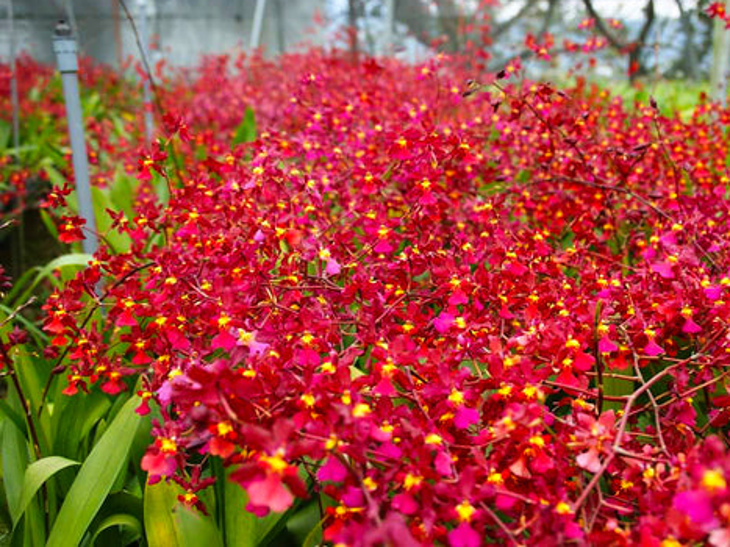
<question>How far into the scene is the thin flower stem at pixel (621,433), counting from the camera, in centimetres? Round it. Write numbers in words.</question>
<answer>eighty centimetres</answer>
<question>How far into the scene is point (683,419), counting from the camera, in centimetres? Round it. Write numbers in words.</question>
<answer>ninety-three centimetres</answer>
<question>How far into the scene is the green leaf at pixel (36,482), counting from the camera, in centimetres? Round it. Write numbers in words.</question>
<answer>ninety-four centimetres</answer>
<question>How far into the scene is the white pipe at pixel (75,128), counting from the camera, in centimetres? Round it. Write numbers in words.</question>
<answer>one hundred thirty-eight centimetres</answer>
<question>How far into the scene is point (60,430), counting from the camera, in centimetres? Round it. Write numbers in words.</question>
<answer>one hundred eleven centimetres</answer>
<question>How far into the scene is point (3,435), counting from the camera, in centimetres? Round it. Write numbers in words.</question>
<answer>one hundred four centimetres</answer>
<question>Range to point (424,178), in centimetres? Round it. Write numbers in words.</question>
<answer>one hundred ten centimetres</answer>
